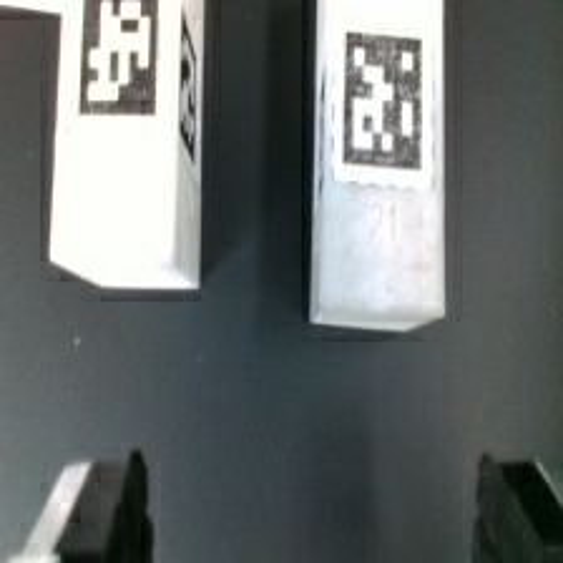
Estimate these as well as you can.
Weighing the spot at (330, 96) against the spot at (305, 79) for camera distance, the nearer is the spot at (330, 96).
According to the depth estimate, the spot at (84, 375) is 5 inches from the camera.
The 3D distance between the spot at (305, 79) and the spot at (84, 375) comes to 3 inches.
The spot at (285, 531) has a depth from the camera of 5 inches.
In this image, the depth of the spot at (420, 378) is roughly 5 inches.
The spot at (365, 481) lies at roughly 5 inches from the camera.
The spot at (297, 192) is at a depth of 5 inches.
